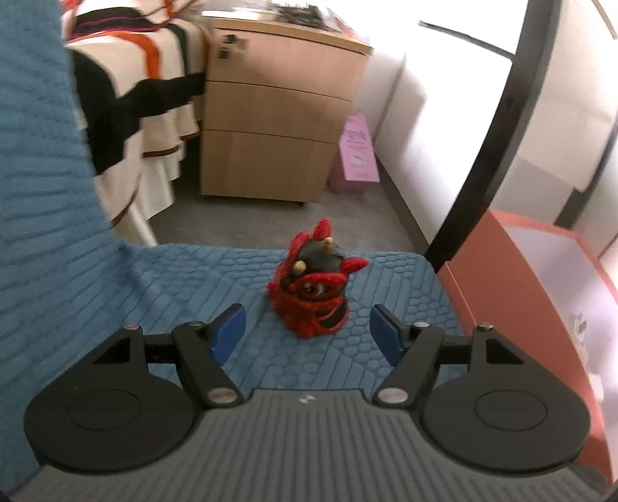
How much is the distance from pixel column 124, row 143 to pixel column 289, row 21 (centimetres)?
68.3
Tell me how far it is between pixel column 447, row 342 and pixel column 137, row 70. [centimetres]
51.7
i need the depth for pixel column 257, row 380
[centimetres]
20.9
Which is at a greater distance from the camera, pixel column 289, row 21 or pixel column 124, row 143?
pixel column 289, row 21
